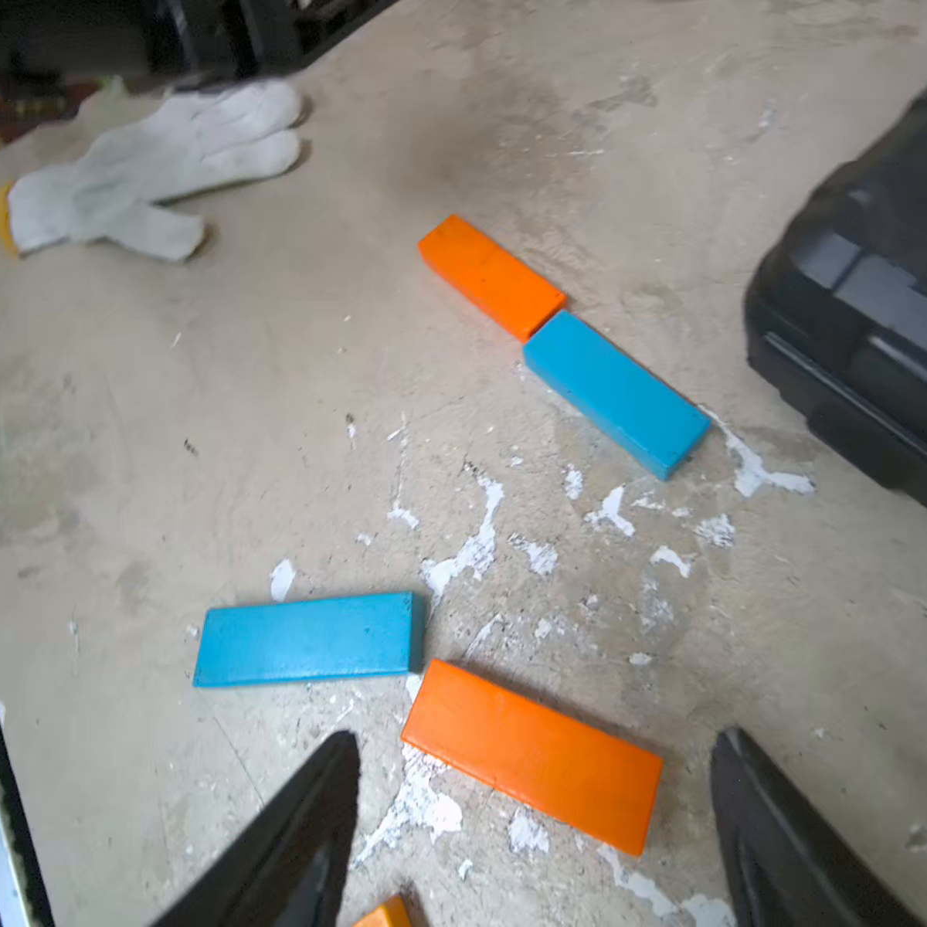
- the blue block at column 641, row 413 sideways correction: 4.6 cm right
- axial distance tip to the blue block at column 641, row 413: 15.1 cm
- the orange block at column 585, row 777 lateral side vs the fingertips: Right
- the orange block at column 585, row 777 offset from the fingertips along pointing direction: 5.2 cm
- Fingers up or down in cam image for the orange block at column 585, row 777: Down
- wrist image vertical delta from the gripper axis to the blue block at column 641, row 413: 0.4 cm up
